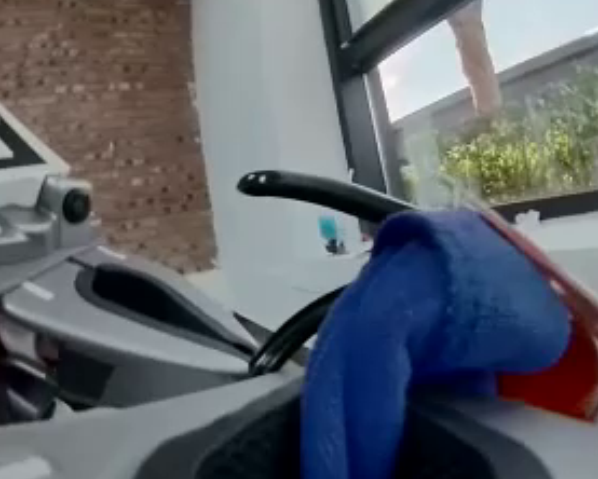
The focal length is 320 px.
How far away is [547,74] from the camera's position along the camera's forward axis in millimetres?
561

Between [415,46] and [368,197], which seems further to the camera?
[415,46]

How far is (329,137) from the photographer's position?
1053mm

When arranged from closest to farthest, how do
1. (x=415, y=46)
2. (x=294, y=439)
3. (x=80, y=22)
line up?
(x=294, y=439), (x=415, y=46), (x=80, y=22)

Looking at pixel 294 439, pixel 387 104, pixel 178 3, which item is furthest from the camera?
pixel 178 3

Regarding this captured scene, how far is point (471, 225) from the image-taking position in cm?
9.0

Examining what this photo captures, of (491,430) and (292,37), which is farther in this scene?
(292,37)

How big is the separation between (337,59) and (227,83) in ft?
1.76

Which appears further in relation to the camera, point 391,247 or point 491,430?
point 391,247

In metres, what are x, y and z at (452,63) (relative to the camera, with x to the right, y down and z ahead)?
(0.431, -0.508, 0.790)

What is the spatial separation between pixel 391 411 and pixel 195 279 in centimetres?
189.1

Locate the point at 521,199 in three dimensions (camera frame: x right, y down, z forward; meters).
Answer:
(0.511, -0.087, 0.642)

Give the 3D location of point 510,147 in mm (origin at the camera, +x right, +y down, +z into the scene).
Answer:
(532, -229, 696)

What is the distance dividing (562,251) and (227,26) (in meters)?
1.49

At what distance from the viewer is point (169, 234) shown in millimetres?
1885

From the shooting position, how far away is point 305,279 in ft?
3.13

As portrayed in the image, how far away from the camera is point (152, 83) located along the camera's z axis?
1.86 meters

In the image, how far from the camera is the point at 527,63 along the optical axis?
59.7cm

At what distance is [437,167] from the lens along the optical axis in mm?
929

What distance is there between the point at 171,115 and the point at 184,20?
28.14 inches

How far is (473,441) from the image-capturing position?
6.0cm

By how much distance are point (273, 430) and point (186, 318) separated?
10.1 centimetres

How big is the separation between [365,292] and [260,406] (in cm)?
4.1
